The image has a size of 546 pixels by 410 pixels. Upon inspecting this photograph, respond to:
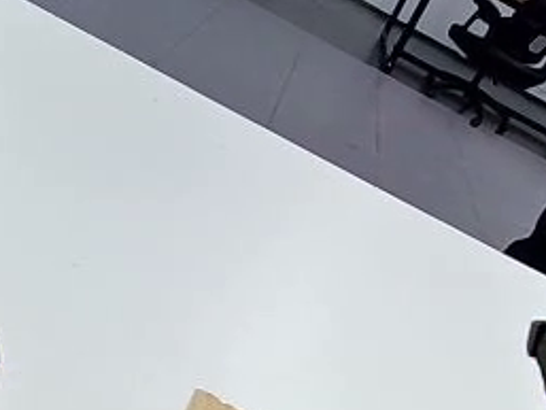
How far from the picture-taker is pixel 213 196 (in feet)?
1.08

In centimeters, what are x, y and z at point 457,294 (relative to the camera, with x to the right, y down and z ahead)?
(10.5, 5.1, 35.9)

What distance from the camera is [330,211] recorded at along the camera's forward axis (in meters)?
0.37

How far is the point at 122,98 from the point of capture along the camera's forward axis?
371mm

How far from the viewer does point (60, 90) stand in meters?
0.35

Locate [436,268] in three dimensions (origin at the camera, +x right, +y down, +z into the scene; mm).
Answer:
(96, 38, 373)

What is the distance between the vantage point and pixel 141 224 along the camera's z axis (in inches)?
11.25

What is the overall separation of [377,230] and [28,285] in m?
0.21

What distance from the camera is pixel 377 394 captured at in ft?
0.85

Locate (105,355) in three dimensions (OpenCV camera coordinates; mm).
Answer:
(-57, 51, 216)

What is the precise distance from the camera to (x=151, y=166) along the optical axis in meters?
0.33

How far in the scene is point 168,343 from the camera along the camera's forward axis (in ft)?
0.77

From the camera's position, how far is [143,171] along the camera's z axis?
32.0cm
